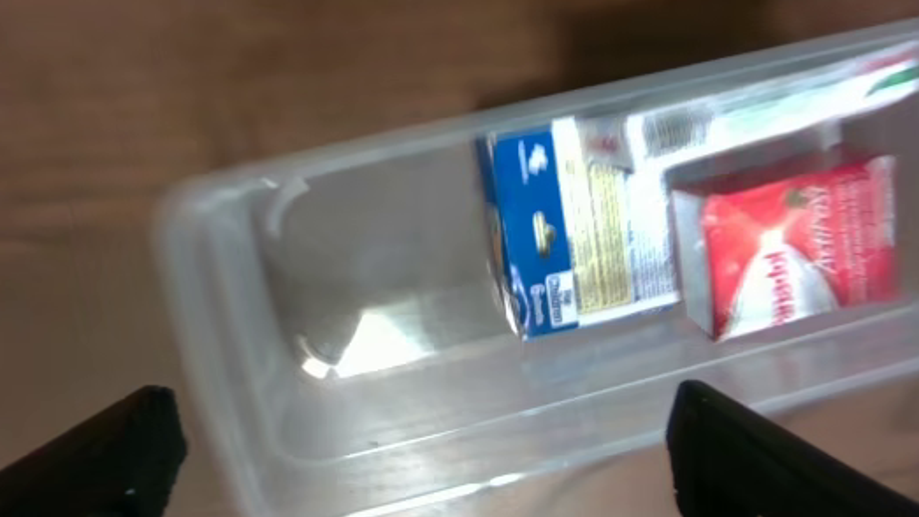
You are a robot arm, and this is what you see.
How far is the container at pixel x=222, y=269 in front of your fingers, counting only the direction they point? No need to be exact. Answer in a sentence. The axial distance from the jaws to the container at pixel x=222, y=269 is 170 mm.
how far do the fingers have to go forward to get to the blue box at pixel x=547, y=236
No need to be exact. Answer in a sentence. Depth-wise, along the approach, the blue box at pixel x=547, y=236 lies in front of the fingers by 163 mm.
Is the arm lined up on the blue box at pixel x=547, y=236, give or take 35 mm? Reply YES or NO. NO
